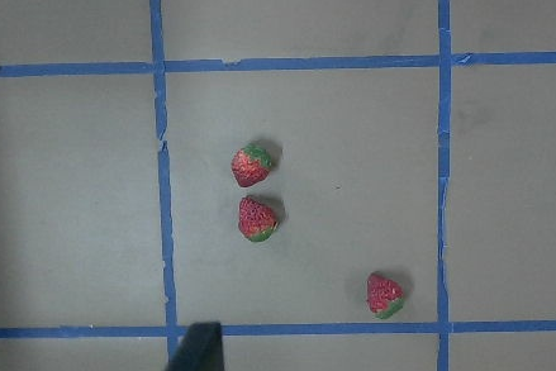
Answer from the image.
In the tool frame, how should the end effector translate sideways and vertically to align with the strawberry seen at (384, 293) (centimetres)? Right by 1.0 centimeters / down by 12.2 centimeters.
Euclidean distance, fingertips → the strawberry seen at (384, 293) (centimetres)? 34.8 centimeters.
